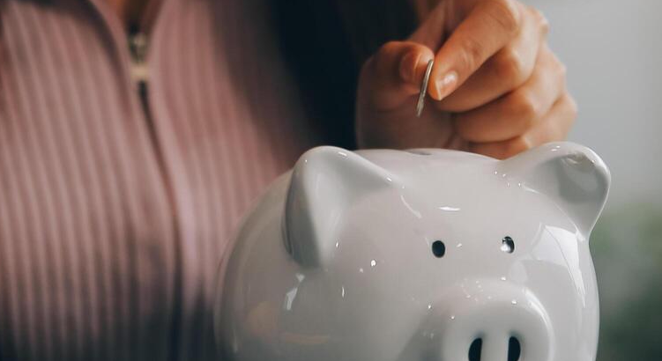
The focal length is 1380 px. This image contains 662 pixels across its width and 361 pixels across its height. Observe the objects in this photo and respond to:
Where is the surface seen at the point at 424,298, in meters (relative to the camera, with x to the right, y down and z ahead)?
(0.03, 0.04, 0.46)

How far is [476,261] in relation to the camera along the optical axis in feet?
1.53

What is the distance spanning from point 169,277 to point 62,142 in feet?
0.37

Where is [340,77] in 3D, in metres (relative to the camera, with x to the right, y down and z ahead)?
(0.01, -0.07, 0.94)

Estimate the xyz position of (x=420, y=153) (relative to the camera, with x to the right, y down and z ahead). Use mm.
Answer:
(33, -10, 512)

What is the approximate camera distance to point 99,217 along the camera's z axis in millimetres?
875

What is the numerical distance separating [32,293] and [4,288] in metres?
0.02

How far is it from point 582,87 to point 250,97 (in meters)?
2.50

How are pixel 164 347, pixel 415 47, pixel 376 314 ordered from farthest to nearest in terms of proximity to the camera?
pixel 164 347 → pixel 415 47 → pixel 376 314

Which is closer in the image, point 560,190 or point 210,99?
point 560,190

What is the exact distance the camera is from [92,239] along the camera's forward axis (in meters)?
0.87

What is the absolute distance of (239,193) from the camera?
91 centimetres

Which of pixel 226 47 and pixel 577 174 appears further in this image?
pixel 226 47

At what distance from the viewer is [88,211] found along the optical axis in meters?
0.87

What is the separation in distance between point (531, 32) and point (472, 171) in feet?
0.41

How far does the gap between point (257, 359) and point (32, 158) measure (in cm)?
43

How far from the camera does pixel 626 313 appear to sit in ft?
10.1

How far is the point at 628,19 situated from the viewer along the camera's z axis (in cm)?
340

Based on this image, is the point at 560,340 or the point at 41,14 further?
the point at 41,14

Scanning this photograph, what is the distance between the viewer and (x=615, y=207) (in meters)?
3.24

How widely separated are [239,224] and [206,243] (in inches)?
14.4

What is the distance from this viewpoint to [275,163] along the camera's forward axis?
94 centimetres

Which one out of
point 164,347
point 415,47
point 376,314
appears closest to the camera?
point 376,314
